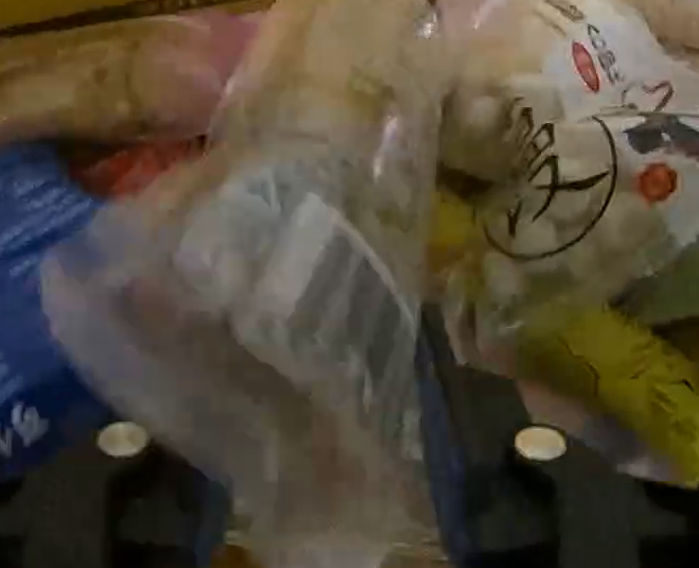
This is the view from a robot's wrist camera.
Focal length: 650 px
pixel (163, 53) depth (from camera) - 188 millimeters
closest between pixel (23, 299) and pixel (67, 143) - pixel (23, 299)
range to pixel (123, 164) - 175 millimeters
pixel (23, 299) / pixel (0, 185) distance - 36 millimeters
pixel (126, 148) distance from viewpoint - 179 millimeters
